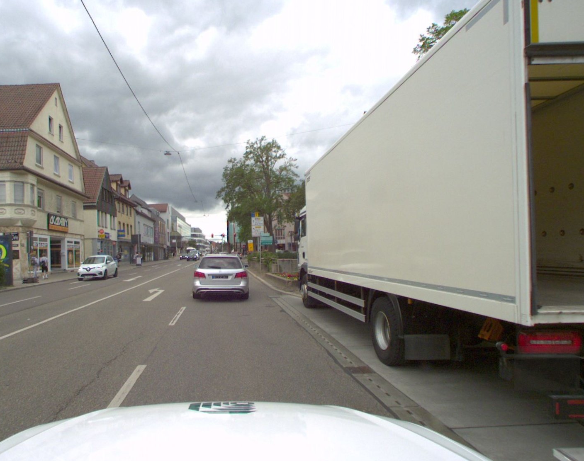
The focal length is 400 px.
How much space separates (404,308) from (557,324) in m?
1.61

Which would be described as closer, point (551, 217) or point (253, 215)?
point (551, 217)

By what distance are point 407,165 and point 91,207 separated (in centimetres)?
4135

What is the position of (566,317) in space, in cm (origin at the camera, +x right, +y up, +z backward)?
(186, -61, -322)

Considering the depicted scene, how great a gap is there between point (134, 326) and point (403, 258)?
5.36 m

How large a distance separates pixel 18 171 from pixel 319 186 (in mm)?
23292

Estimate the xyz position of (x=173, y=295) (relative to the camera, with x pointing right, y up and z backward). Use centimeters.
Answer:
(-416, -224, -1334)

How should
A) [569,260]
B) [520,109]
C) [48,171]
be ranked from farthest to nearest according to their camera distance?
[48,171]
[569,260]
[520,109]

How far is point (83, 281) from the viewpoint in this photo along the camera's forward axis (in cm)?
2163

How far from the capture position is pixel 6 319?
8.28m

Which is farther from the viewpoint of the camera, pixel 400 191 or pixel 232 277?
pixel 232 277

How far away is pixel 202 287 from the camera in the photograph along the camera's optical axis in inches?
458

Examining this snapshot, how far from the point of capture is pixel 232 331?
7.43 metres

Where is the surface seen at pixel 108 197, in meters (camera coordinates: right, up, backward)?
(-22.14, 4.01, -45.19)

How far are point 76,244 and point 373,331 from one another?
3456cm

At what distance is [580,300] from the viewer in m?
3.44

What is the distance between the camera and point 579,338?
3673 mm

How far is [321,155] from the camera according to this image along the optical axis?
28.1ft

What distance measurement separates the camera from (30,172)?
24189 mm

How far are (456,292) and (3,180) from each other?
27.9m

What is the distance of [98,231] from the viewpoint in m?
40.3

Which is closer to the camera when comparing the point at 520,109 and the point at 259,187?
the point at 520,109

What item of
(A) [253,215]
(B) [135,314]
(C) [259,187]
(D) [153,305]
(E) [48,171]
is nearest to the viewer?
(B) [135,314]
